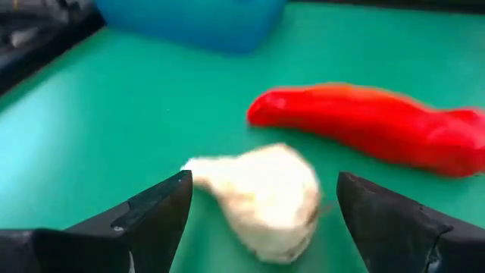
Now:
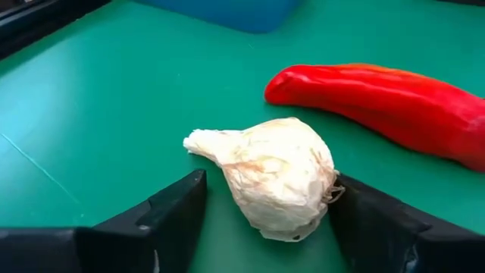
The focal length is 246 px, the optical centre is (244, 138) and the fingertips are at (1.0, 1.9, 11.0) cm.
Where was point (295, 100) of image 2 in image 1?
[276, 123]
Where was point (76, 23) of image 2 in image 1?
[65, 57]
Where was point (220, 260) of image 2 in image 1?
out of view
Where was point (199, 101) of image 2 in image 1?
[187, 127]
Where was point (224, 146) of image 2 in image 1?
[218, 175]
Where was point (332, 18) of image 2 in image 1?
[308, 35]
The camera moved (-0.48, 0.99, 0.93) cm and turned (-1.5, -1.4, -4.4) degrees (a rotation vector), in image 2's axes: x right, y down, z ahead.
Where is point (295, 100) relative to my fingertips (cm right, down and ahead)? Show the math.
In image 1: (276, 123)
Lens distortion: small
Corrected for the turn = (276, 123) rotated by (1.5, 1.4, 4.4) degrees = (284, 119)
Shift in y = 119 - 100 = 19 px
Pixels from centre = 119 - 138 = -19 px
Depth = (focal length × move down - pixels from centre × move ahead) / shift = (246 × 0.99 - (-19) × 0.93) / 19 = (243.54 - (-17.67)) / 19 = 261.21 / 19 = 13.7 cm
Right of the camera = (x - centre x) × depth / focal length = (295 - 244) × 13.7 / 246 = 2.8 cm
Down from the camera = (y - centre y) × depth / focal length = (100 - 138) × 13.7 / 246 = -2.1 cm
Offset = (right, down, depth) - fingertips = (2.8, -2.1, 13.7) - (1.0, 1.9, 11.0) = (1.8, -4.0, 2.7) cm
Between the fingers? no
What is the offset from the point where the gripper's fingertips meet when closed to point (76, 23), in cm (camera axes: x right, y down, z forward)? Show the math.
In image 1: (65, 57)
Lens distortion: small
Corrected for the turn = (65, 57) rotated by (1.5, 1.4, 4.4) degrees = (79, 38)
Shift in y = 38 - 23 = 15 px
Pixels from centre = 38 - 138 = -100 px
Depth = (focal length × move down - pixels from centre × move ahead) / shift = (246 × 0.99 - (-100) × 0.93) / 15 = (243.54 - (-93)) / 15 = 336.54 / 15 = 22.4 cm
Right of the camera ≈ -15.5 cm
Down from the camera ≈ -10.6 cm
Offset = (right, down, depth) - fingertips = (-15.5, -10.6, 22.4) - (1.0, 1.9, 11.0) = (-16.5, -12.5, 11.4) cm
Between the fingers? no
